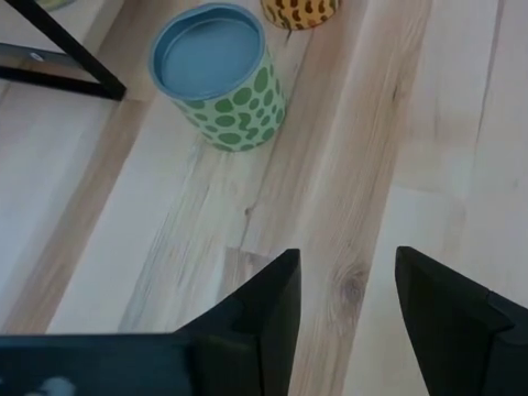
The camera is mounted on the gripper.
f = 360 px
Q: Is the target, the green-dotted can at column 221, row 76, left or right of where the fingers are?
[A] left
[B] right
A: A
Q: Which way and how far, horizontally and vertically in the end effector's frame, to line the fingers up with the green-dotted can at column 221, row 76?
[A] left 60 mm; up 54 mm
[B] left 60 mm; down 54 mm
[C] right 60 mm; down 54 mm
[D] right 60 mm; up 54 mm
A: A
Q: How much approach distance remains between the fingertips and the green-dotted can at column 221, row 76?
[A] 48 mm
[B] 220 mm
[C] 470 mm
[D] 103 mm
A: D
